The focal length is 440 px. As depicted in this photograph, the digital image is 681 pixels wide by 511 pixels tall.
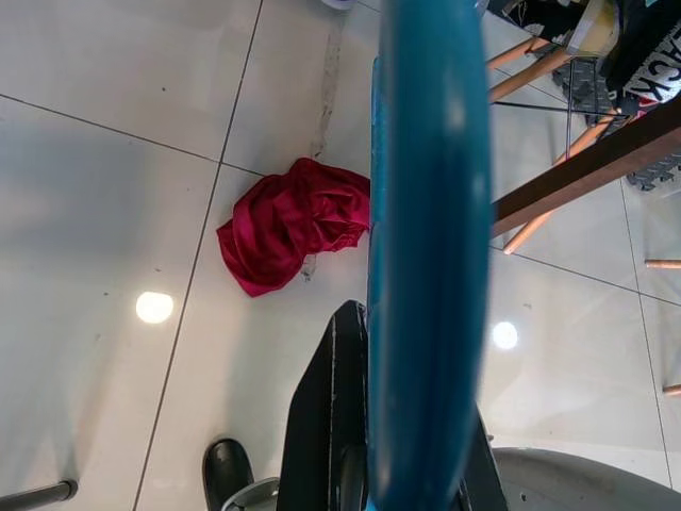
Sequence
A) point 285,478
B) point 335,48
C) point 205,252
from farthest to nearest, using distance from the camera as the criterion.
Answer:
point 335,48 → point 205,252 → point 285,478

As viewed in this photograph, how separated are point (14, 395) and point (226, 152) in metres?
0.501

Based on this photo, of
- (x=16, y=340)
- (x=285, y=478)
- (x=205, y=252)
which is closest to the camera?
(x=285, y=478)

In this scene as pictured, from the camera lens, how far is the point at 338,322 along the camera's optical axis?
92 millimetres

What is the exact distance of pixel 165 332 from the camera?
67.6cm

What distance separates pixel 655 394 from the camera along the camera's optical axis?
1.122 m

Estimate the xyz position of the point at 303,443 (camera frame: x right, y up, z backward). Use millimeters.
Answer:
(-7, -30, -69)

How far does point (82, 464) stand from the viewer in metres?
0.590

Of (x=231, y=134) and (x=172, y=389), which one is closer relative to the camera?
(x=172, y=389)

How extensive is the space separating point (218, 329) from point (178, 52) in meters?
0.550

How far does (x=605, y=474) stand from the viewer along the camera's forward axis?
0.252 m

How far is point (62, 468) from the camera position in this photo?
58.0 cm

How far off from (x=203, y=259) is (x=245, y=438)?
0.296 meters

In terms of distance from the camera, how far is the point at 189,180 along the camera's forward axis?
0.771m

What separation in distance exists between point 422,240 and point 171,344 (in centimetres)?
69.5

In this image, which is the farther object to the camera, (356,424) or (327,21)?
(327,21)

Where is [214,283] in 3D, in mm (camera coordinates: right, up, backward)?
(-221, -50, -729)

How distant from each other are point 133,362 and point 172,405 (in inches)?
3.41

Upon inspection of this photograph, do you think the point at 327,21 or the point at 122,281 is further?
the point at 327,21

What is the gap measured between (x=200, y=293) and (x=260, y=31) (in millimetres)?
596

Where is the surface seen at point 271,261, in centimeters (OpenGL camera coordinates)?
(-13.1, -1.3, -76.6)

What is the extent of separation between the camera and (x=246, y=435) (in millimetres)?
678

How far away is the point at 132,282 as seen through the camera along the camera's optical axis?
2.225 feet
